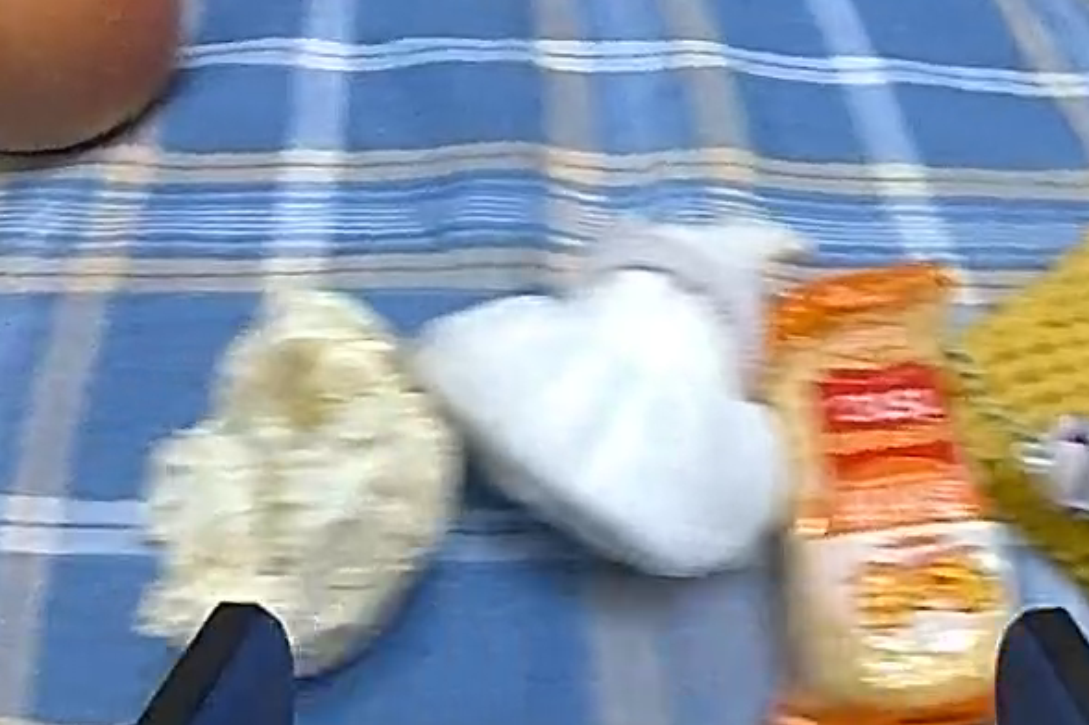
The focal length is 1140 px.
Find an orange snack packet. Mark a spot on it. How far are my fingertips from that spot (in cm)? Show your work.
Where the fingertips would meet: pixel (655, 619), depth ≈ 13.1 cm
Orange snack packet: pixel (890, 553), depth ≈ 18.7 cm
Forward = object depth - fingertip depth = 18.7 - 13.1 = 5.6 cm
Right of the fingertips ≈ 3.9 cm
Down from the fingertips ≈ 0.4 cm
Distance = √(forward² + right² + down²) = √(5.6² + 3.9² + 0.4²) = 6.8 cm
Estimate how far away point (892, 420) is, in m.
0.202
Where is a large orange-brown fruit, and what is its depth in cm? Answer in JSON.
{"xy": [37, 2], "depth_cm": 22.7}
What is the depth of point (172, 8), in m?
0.262
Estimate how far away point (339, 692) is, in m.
0.181
